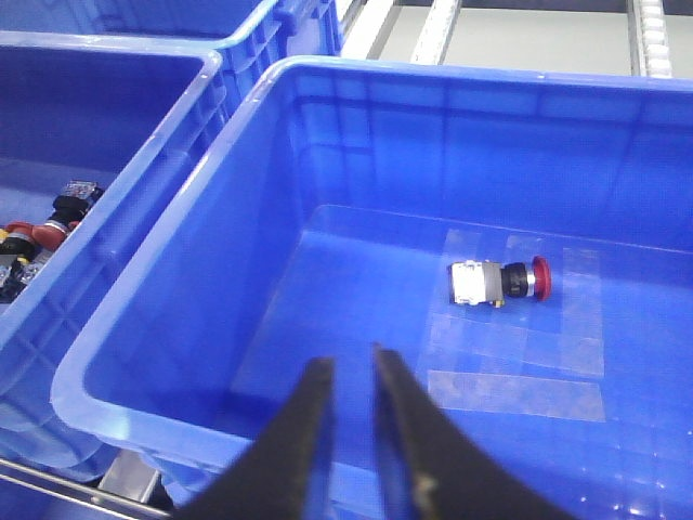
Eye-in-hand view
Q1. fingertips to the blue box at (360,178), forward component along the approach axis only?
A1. 402 millimeters

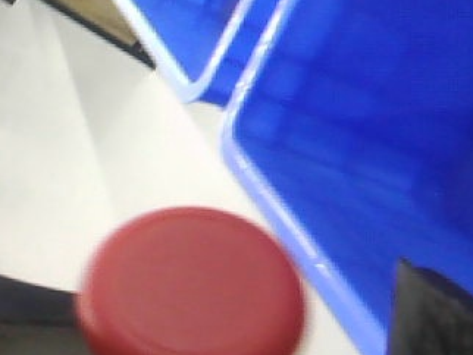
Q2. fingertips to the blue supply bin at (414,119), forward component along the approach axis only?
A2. 331 millimeters

